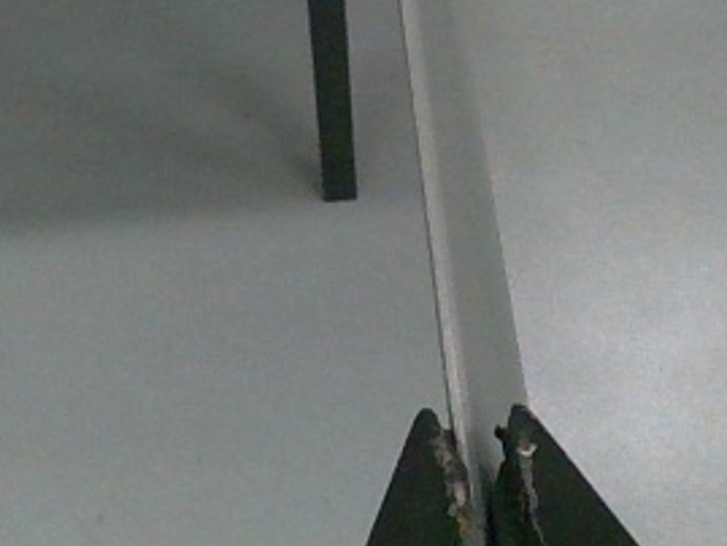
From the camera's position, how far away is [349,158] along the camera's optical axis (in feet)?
3.60

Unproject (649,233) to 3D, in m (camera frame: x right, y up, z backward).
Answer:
(0.032, 0.005, -0.121)

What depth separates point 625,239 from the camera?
0.397ft

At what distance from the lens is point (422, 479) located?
0.09m

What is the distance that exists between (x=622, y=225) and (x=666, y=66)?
2.7 cm

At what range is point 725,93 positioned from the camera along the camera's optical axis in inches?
5.27

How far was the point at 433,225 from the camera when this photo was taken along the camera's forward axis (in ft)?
0.41

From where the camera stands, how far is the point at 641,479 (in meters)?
0.11

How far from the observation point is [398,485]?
85 millimetres

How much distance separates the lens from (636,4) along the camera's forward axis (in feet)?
0.47

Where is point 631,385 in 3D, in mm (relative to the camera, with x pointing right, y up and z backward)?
(27, -11, -112)

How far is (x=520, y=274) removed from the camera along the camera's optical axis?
0.12 metres

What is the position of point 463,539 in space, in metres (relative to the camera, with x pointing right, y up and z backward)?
(0.008, -0.020, -0.085)

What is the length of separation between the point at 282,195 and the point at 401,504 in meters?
1.05
